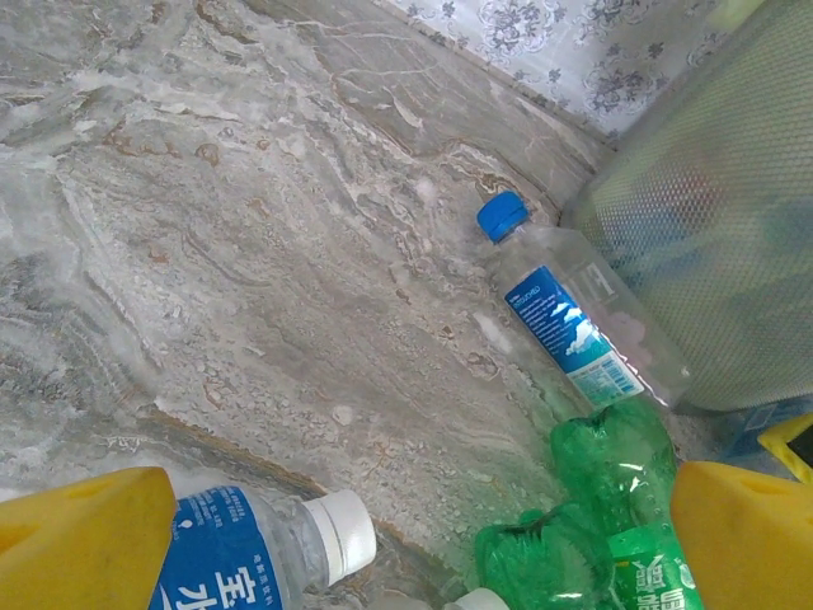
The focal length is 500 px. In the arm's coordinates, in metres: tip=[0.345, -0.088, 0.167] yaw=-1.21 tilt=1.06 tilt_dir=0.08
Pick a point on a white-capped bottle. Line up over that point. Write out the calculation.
White-capped bottle: at (273, 547)
Going straight down, the gripper lands at: (291, 541)
Offset right in the image ≈ -0.007 m
Offset up in the image ≈ -0.003 m
Image right, in the arm's axes = (cos(yaw), sin(yaw)) = (cos(-1.21), sin(-1.21)) = (0.353, -0.936)
Image up, in the arm's axes = (-sin(yaw), cos(yaw)) = (0.936, 0.353)
Move = offset right × image right + offset up × image up = -0.007 × (0.353, -0.936) + (-0.003) × (0.936, 0.353) = (-0.005, 0.005) m
New position = tip + move = (0.345, -0.088) + (-0.005, 0.005) = (0.340, -0.083) m
Distance to move = √((-0.005)² + 0.005²) = 0.007 m
Lined up before the move (within 0.02 m)? 0.007 < 0.02, so yes
